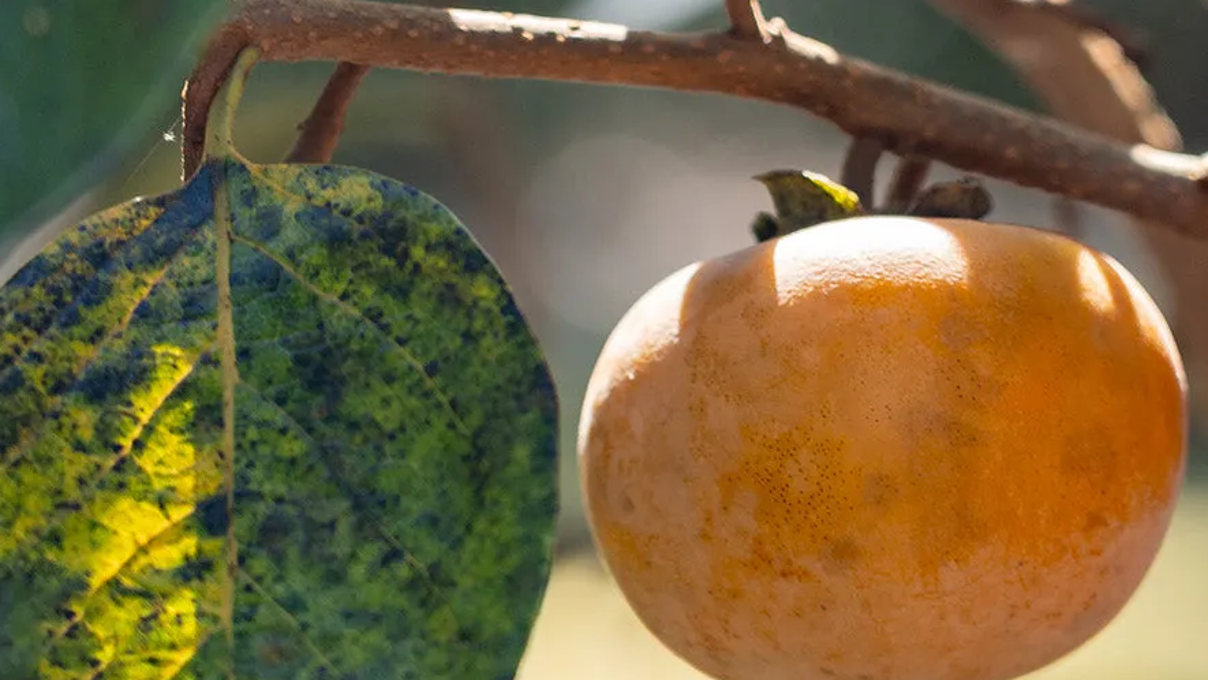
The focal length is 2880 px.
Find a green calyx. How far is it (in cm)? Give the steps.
Pixel: (846, 204)
Opposite edges: (754, 217), (991, 198)
Size in pixels = √((991 − 754)² + (217 − 198)²) = 238 px
True size ≈ 3.0 cm
Distance from the camera = focal length × true size / size in pixels = 2880 × 3.0 / 238 = 36.3 cm
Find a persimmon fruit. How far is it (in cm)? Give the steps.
Pixel: (883, 455)
Opposite edges: (586, 497), (1181, 413)
Size in pixels = √((1181 − 586)² + (497 − 413)²) = 601 px
True size ≈ 6.8 cm
Distance from the camera = focal length × true size / size in pixels = 2880 × 6.8 / 601 = 32.6 cm
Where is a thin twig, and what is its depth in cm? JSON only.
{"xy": [960, 142], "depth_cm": 34.3}
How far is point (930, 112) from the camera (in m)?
0.343
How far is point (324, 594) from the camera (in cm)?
31.0
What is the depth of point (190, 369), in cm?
31.3
